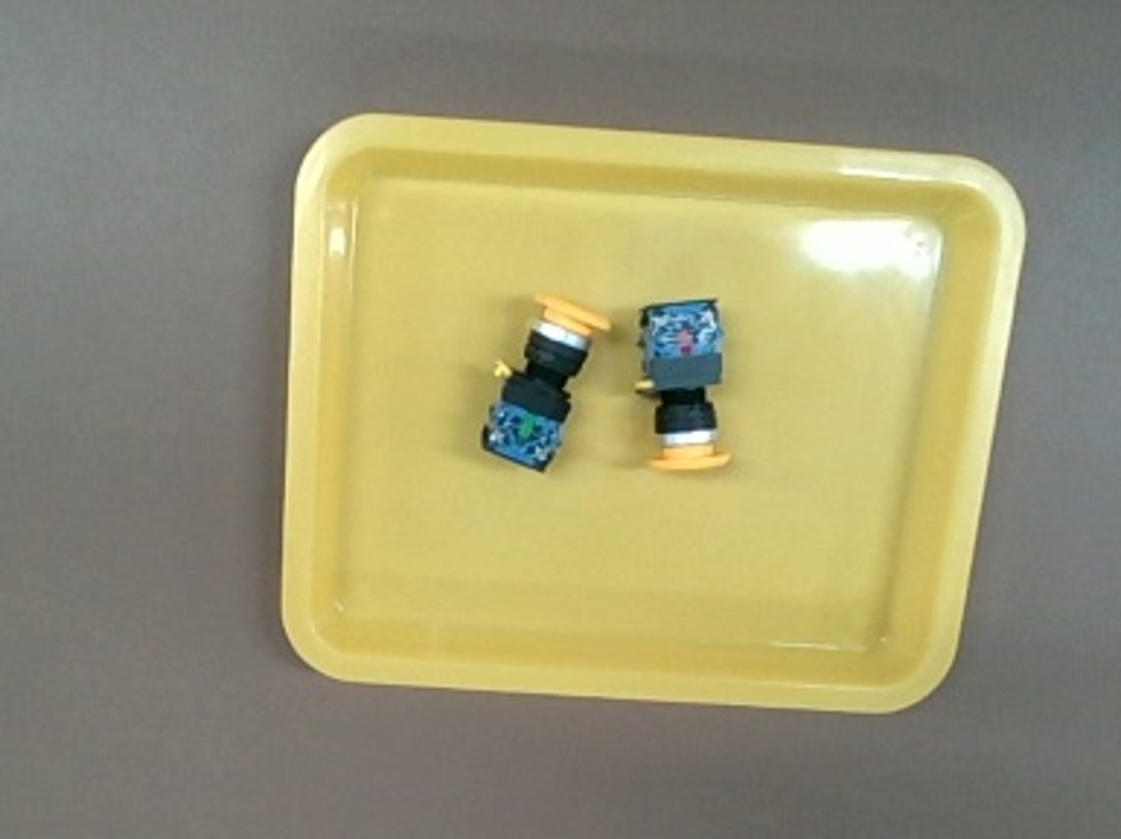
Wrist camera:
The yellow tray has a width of 33 cm.
